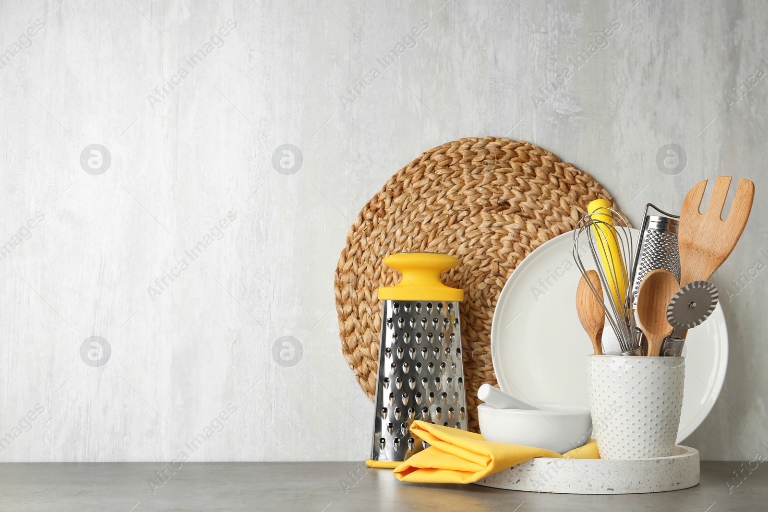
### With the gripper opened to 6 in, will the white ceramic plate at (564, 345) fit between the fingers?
no

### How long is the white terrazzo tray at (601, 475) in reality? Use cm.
22.2 cm

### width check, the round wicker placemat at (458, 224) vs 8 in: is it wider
yes

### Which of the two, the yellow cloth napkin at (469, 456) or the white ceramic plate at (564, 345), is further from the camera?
the white ceramic plate

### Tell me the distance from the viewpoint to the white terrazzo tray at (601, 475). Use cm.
90.0 cm

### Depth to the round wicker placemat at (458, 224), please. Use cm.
115.0 cm

